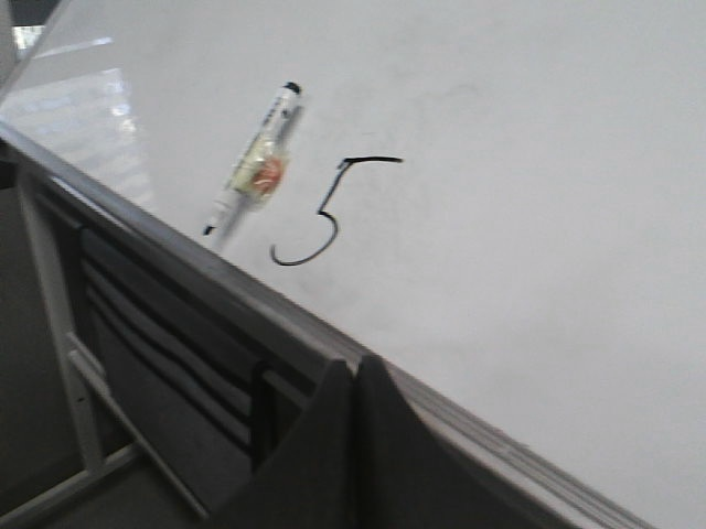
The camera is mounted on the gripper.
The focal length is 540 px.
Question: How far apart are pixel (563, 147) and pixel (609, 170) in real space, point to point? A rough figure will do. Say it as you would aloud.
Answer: three centimetres

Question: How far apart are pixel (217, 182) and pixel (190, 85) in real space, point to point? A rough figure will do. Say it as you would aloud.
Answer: fourteen centimetres

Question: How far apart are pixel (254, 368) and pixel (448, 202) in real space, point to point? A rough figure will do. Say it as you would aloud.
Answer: twenty-four centimetres

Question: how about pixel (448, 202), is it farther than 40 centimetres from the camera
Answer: no

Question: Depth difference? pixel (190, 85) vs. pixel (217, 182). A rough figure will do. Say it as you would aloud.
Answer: eight centimetres

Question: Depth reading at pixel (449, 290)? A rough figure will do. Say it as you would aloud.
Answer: thirty centimetres

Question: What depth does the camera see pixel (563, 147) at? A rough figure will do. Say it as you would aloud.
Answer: thirty centimetres

